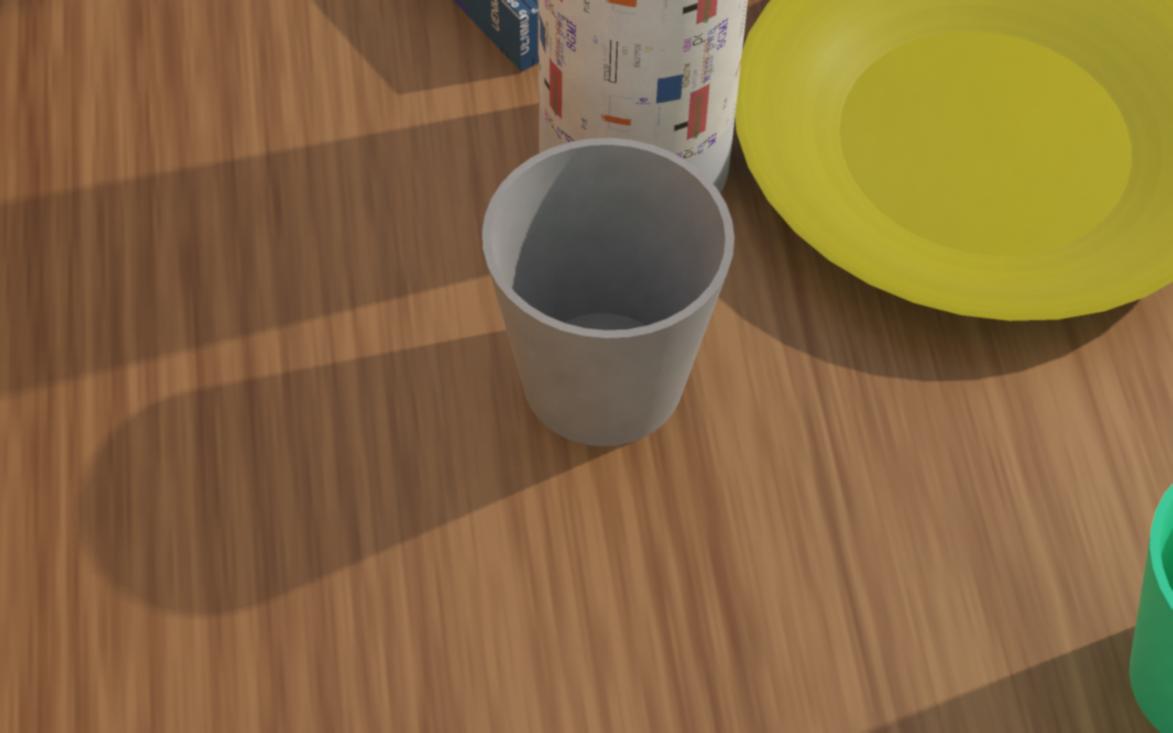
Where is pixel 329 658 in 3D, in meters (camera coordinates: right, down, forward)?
(-0.088, 0.100, 0.745)

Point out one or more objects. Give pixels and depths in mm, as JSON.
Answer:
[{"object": "plate", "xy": [970, 146], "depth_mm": 873}]

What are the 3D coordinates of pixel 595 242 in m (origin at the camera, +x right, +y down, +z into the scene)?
(0.003, -0.045, 0.796)

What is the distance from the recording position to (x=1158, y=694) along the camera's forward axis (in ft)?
2.35

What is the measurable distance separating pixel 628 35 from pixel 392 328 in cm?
14.9

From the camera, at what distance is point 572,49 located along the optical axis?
2.549ft

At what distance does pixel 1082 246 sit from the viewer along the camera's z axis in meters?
0.84

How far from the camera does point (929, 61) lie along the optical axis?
89.8 centimetres

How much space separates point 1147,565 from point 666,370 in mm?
175

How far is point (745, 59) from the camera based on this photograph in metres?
0.87

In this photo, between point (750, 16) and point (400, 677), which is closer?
point (400, 677)

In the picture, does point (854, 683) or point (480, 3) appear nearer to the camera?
point (854, 683)

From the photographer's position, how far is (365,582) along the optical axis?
76.2cm

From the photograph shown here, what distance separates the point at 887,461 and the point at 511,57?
0.779ft

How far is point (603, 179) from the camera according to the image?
774 millimetres

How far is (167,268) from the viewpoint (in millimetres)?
837

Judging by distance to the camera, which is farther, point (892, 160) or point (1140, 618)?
point (892, 160)

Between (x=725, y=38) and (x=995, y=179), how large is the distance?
148 millimetres
